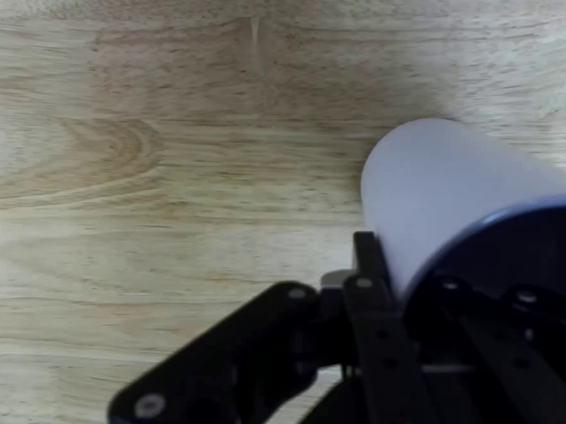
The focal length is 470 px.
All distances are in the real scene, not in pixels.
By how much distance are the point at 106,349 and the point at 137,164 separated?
0.119m

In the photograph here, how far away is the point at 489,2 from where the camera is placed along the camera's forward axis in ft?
0.740

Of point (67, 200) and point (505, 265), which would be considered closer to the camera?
point (505, 265)

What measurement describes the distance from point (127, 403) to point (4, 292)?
24.7 centimetres

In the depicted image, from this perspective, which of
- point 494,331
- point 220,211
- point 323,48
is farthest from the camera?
point 220,211

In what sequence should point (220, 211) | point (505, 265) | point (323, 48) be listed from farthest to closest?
point (220, 211)
point (323, 48)
point (505, 265)

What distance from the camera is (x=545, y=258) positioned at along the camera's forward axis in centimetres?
18.9

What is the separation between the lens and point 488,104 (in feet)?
0.778

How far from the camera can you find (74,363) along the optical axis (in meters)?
0.298

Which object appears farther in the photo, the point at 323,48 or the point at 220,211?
the point at 220,211

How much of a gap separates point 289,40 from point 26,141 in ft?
0.510

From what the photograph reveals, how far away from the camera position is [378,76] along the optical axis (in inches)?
9.40

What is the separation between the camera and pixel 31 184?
10.65 inches

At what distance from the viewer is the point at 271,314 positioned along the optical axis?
4.43 inches

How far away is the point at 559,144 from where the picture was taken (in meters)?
0.239

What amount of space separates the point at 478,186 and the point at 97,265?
0.224 metres

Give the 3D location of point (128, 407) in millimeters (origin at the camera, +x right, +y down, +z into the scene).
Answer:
(-28, 35, 85)

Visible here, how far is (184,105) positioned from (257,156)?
47 millimetres

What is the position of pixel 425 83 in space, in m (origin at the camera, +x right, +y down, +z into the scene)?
(0.073, -0.066, 0.238)

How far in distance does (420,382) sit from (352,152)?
179mm

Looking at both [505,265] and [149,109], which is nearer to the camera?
[505,265]

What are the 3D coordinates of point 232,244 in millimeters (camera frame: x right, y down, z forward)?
(-29, 19, 269)

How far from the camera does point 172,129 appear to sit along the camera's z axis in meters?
0.255
